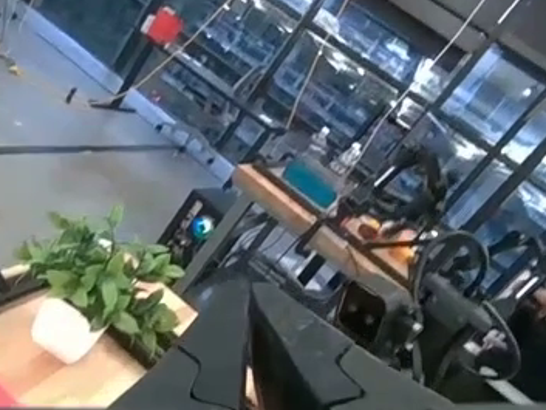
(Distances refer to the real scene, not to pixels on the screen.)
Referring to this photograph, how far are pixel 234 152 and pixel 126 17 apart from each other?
170.2 cm

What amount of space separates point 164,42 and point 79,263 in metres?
4.116

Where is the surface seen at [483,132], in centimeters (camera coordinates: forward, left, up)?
(422.2, -164.4, 57.2)

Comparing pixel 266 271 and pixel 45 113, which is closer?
pixel 266 271

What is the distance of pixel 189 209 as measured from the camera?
2.466 metres

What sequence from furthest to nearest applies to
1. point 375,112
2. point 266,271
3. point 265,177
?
point 375,112
point 266,271
point 265,177

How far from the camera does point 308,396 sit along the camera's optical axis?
66 millimetres

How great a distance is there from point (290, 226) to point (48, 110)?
2580 millimetres

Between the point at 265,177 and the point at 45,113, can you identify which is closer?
the point at 265,177

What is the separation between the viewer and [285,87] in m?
4.478

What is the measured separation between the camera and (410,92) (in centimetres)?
429.3

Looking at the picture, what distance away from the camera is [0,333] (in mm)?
467

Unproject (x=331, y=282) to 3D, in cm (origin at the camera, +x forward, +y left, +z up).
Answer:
(306.0, -34.0, -46.4)

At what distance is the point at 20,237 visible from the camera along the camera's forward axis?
2.104 metres

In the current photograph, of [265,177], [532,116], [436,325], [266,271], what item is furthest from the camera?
[532,116]

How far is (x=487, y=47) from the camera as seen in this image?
4.158 meters

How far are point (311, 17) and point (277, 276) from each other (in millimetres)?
2462

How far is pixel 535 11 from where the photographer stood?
402.7 cm

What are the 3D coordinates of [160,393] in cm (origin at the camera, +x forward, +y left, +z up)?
(5.9, 1.4, -2.3)

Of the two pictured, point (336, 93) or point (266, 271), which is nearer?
point (266, 271)

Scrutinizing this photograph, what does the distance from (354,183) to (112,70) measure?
3.453 metres

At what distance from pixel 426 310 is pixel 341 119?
4070 mm

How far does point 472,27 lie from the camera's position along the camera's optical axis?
13.544 feet
